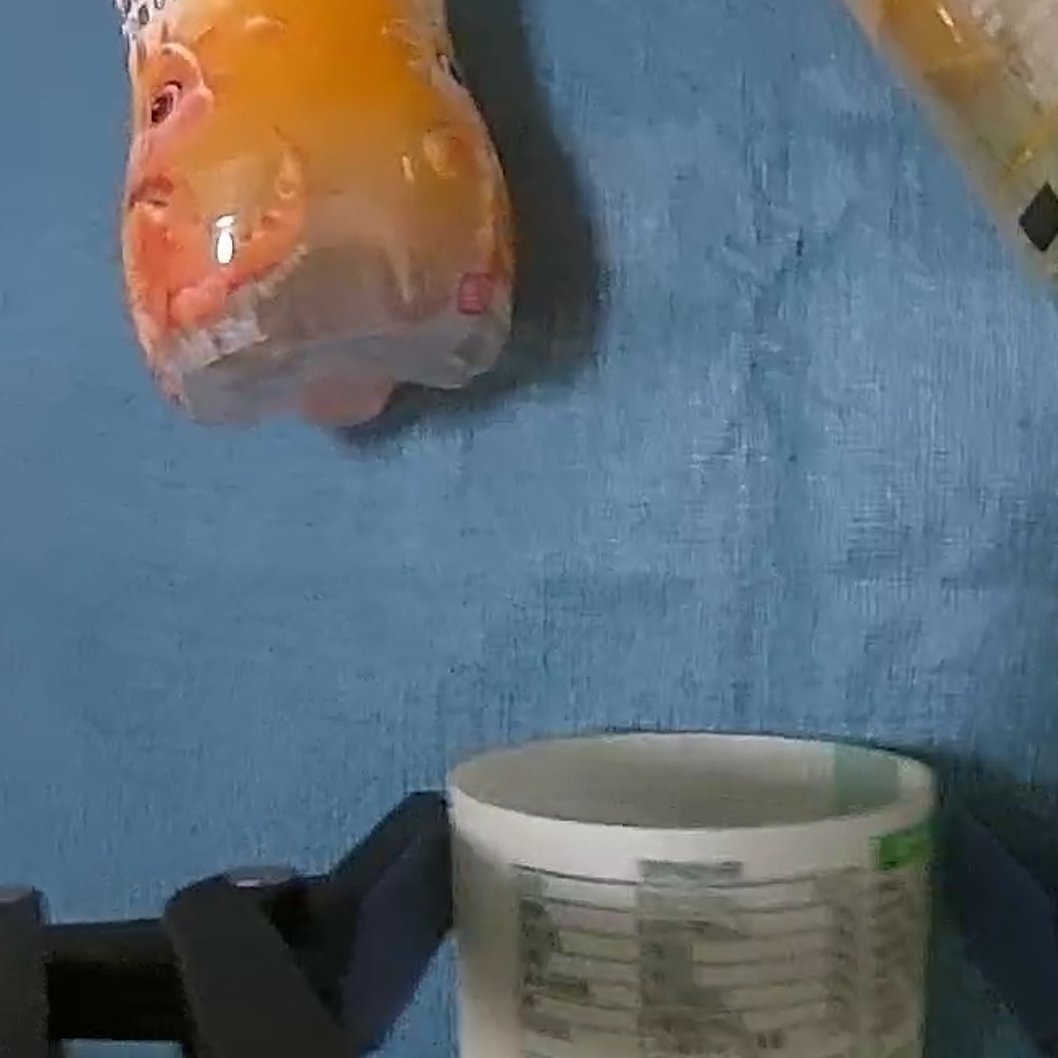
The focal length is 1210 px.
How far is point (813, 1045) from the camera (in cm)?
11.5
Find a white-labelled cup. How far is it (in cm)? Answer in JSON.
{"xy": [694, 923], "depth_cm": 11.2}
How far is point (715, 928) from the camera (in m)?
0.11
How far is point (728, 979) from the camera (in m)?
0.11
